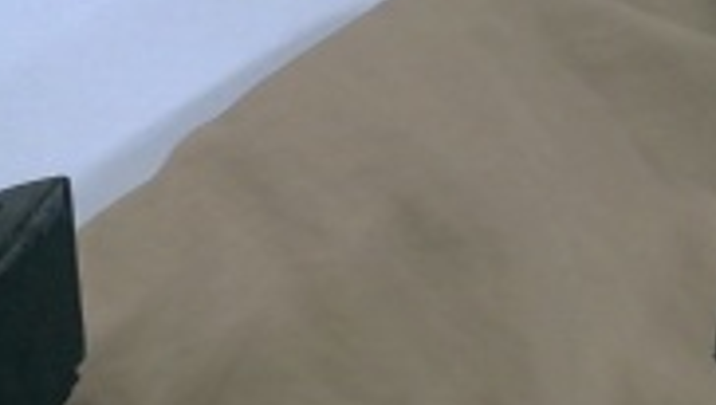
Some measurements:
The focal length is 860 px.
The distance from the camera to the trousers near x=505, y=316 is 19.8 cm.
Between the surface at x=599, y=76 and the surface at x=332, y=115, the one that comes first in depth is the surface at x=332, y=115.
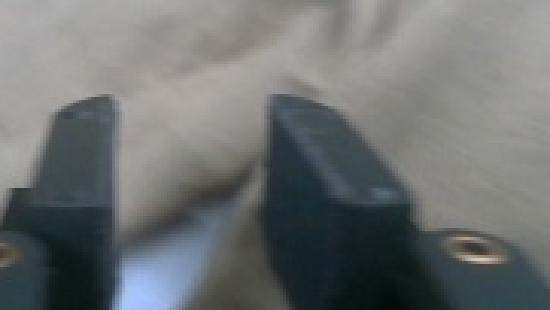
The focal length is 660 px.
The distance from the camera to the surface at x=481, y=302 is 7.1 cm.
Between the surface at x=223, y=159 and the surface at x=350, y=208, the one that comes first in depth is the surface at x=350, y=208.
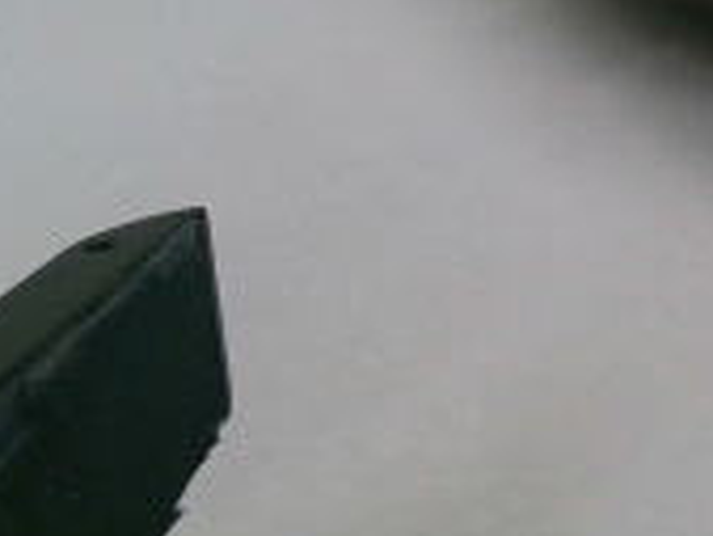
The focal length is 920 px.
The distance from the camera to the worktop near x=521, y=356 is 20.2 cm.
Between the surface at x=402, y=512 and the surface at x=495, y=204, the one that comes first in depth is the surface at x=402, y=512.
